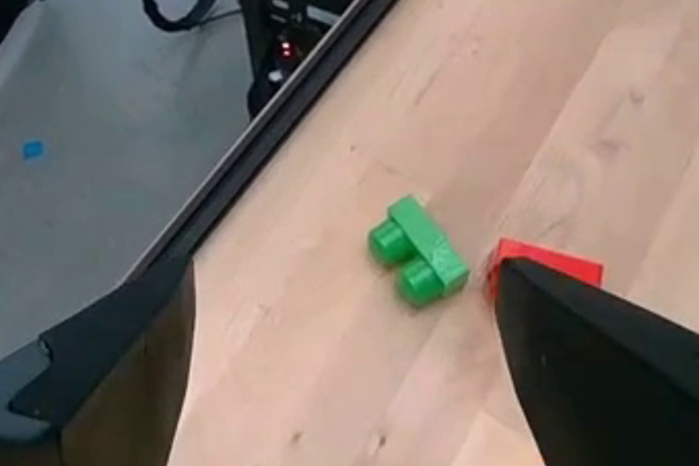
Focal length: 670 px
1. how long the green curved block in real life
6.1 cm.
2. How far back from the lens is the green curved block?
43.0 cm.
